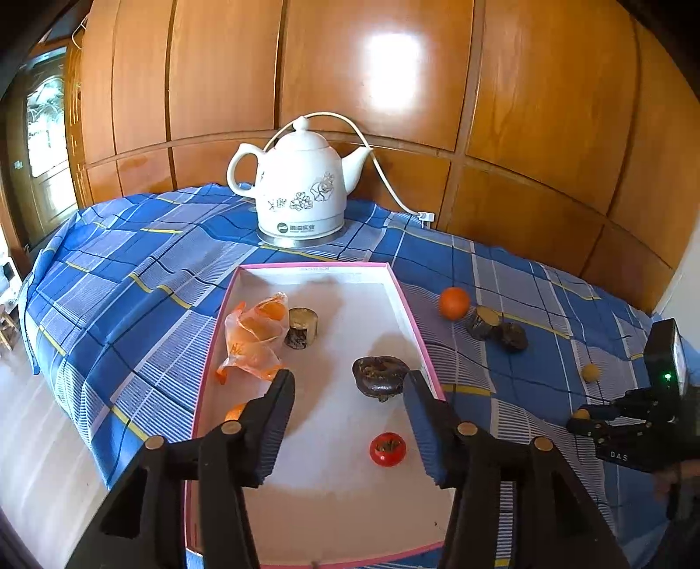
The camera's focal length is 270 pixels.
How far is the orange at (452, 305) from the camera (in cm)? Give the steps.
Physical span ≈ 4.0 cm
Edge pixels: (448, 319), (459, 287)
Span in pixels = √((459 − 448)² + (319 − 287)²) = 34 px
Distance from the camera = focal length × physical span ÷ span in pixels = 270 × 4.0 ÷ 34 = 31.8 cm
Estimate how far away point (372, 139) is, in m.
0.457
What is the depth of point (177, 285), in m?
0.303
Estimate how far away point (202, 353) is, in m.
0.238
